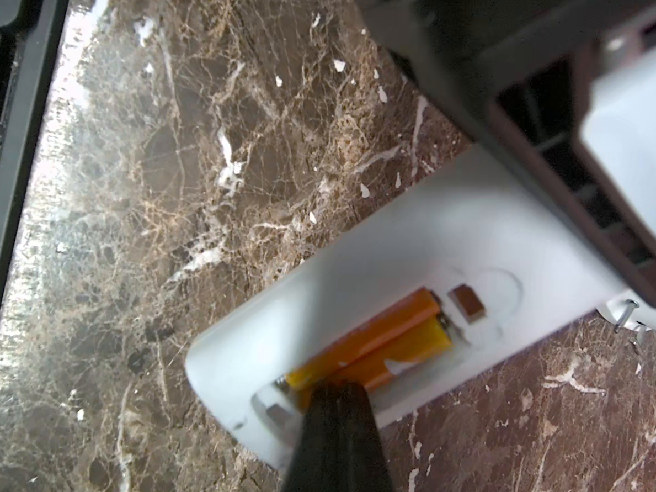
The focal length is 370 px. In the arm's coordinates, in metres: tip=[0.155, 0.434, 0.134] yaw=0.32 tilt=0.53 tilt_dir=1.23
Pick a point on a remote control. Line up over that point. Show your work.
Remote control: at (381, 263)
Spot straight below the gripper: (256, 278)
Error right in the picture ≈ 0.008 m
Error up in the picture ≈ 0.036 m
Picture right, in the arm's axes = (cos(yaw), sin(yaw)) = (cos(0.32), sin(0.32)) = (0.949, 0.315)
Picture up, in the arm's axes = (-sin(yaw), cos(yaw)) = (-0.315, 0.949)
Move = error right × picture right + error up × picture up = 0.008 × (0.949, 0.315) + 0.036 × (-0.315, 0.949) = (-0.004, 0.037) m
Goal = tip + move = (0.155, 0.434) + (-0.004, 0.037) = (0.151, 0.471) m
Distance to move = √((-0.004)² + 0.037²) = 0.037 m
Lined up before the move (within 0.02 m)? 0.037 ≥ 0.02, so no
